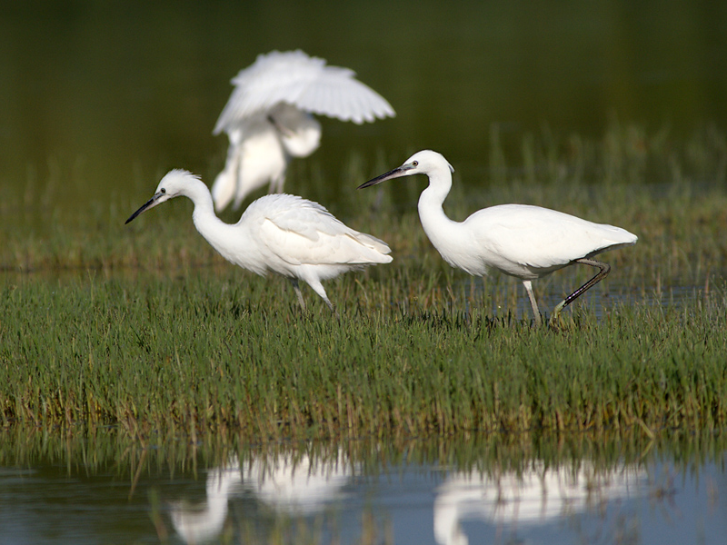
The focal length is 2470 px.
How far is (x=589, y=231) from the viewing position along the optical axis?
53.3 ft

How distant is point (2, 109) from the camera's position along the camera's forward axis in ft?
187

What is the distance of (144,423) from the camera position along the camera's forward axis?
13930 millimetres

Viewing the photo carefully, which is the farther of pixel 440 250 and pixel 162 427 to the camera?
pixel 440 250

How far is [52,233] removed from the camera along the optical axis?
3082 centimetres

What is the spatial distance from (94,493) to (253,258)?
21.6ft

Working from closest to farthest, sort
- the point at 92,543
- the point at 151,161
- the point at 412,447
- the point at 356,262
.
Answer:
the point at 92,543
the point at 412,447
the point at 356,262
the point at 151,161

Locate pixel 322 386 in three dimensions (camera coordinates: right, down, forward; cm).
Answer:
(-23, 63, 1361)

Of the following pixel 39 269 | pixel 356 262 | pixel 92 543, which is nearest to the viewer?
pixel 92 543

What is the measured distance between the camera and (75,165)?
41.9 meters

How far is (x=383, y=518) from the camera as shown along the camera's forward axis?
1084 cm

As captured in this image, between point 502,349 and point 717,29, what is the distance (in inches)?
2369

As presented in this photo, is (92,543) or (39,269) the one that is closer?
(92,543)

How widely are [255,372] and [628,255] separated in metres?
10.8

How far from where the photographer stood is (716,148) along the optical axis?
38.9 meters

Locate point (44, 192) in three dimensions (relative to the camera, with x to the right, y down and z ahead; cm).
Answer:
(-497, -125, 3841)

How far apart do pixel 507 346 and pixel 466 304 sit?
5.44 m

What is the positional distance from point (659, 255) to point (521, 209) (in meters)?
8.34

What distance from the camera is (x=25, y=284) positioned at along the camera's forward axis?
825 inches

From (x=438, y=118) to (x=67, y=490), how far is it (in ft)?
123

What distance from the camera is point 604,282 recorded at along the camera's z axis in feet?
73.7

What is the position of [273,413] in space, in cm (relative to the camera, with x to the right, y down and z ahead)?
(-49, 78, 1354)

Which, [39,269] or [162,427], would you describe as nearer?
[162,427]
